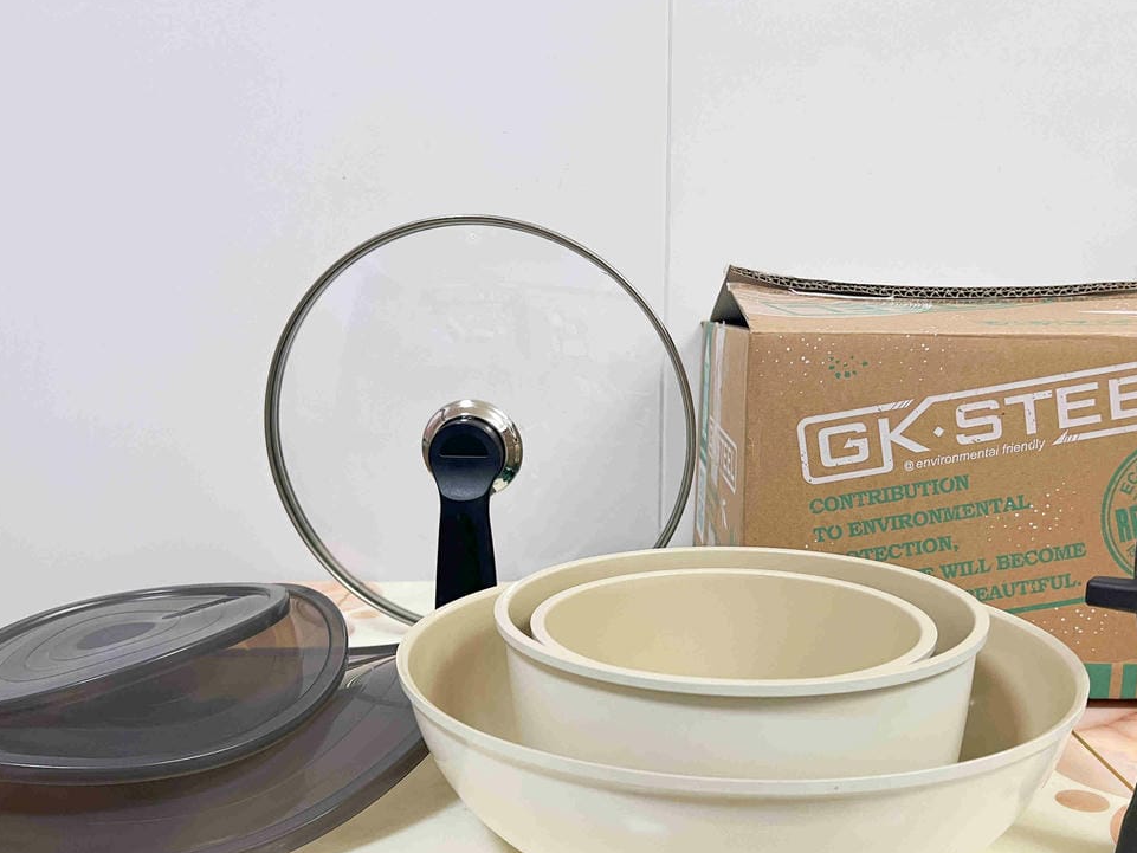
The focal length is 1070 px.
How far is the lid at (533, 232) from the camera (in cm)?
66.3
